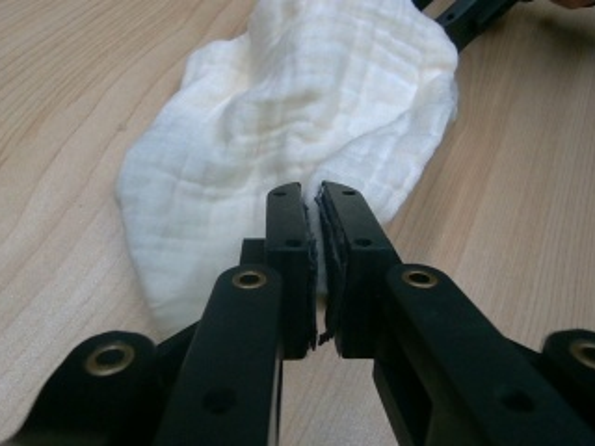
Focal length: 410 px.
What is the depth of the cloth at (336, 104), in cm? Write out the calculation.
Real span ≈ 15.3 cm
Endpoints: (121, 215), (453, 45)
Apparent span = √((453 − 121)² + (215 − 45)²) = 373 px
Depth = focal length × real span / apparent span = 410 × 15.3 / 373 = 16.8 cm
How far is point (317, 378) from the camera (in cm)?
13.5
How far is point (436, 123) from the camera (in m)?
0.161
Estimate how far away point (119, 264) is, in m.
0.141
